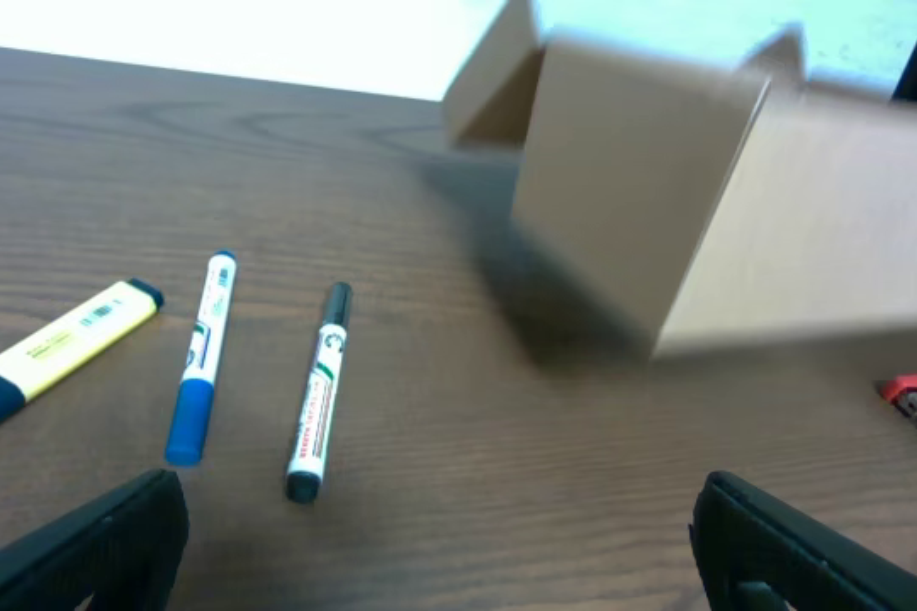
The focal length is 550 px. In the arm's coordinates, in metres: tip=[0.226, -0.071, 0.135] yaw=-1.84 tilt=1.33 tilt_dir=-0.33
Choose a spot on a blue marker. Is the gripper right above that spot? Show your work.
Blue marker: at (206, 340)
Where the gripper would land: below the picture
Error right in the picture ≈ -0.086 m
Error up in the picture ≈ 0.150 m
Picture right, in the arm's axes = (cos(yaw), sin(yaw)) = (cos(-1.84), sin(-1.84)) = (-0.266, -0.964)
Picture up, in the arm's axes = (-sin(yaw), cos(yaw)) = (0.964, -0.266)
Move = error right × picture right + error up × picture up = -0.086 × (-0.266, -0.964) + 0.150 × (0.964, -0.266) = (0.167, 0.043) m
Goal = tip + move = (0.226, -0.071) + (0.167, 0.043) = (0.393, -0.028) m
Length of the move = √(0.167² + 0.043²) = 0.172 m
Lined up (within 0.02 m)? 0.172 ≥ 0.02, so no
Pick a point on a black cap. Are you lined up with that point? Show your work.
Black cap: at (338, 304)
Where the gripper would land: below the picture
Error right in the picture ≈ -0.026 m
Error up in the picture ≈ 0.194 m
Picture right, in the arm's axes = (cos(yaw), sin(yaw)) = (cos(-1.84), sin(-1.84)) = (-0.266, -0.964)
Picture up, in the arm's axes = (-sin(yaw), cos(yaw)) = (0.964, -0.266)
Move = error right × picture right + error up × picture up = -0.026 × (-0.266, -0.964) + 0.194 × (0.964, -0.266) = (0.194, -0.027) m
Goal = tip + move = (0.226, -0.071) + (0.194, -0.027) = (0.420, -0.098) m
Length of the move = √(0.194² + (-0.027)²) = 0.196 m
Lined up (within 0.02 m)? 0.196 ≥ 0.02, so no
